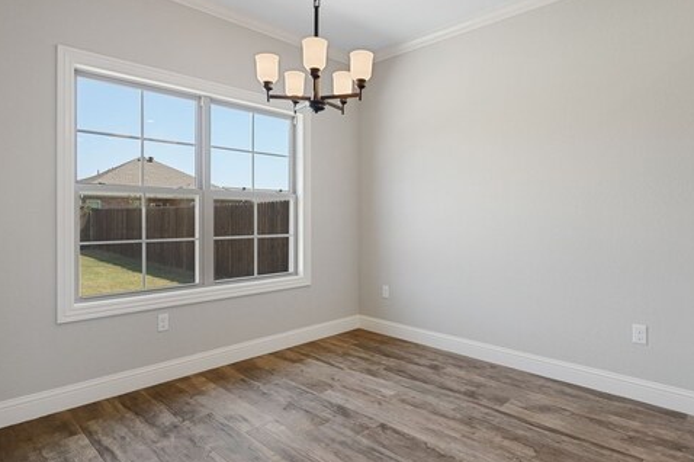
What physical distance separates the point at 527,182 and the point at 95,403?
11.4 ft

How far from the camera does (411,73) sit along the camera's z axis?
159 inches

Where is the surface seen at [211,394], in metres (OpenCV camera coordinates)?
(-0.94, 1.12, 2.90)

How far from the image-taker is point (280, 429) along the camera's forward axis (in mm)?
2440

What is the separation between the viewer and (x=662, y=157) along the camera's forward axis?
107 inches

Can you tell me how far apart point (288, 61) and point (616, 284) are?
3.22 meters

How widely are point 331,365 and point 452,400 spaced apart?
104 cm

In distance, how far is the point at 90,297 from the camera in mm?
2835

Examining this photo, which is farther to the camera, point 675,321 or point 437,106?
point 437,106

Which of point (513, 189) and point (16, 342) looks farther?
point (513, 189)

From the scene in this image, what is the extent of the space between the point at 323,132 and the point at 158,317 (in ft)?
7.46

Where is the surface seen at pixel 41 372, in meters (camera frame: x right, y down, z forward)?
(-1.87, 0.86, 2.55)

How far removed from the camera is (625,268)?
2879 mm

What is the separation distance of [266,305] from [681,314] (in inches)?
120

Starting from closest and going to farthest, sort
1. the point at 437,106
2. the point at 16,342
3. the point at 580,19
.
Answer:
the point at 16,342 → the point at 580,19 → the point at 437,106

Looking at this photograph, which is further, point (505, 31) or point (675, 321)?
point (505, 31)

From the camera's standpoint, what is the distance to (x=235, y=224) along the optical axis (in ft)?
12.1

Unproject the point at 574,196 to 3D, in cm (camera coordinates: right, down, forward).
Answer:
(167, -25, 310)

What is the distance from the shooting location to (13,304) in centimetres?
244

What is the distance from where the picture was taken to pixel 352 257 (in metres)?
4.53

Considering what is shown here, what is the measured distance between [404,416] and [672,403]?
171 centimetres

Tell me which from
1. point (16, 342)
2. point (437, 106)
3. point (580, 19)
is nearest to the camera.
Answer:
point (16, 342)

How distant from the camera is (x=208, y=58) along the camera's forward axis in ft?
10.9
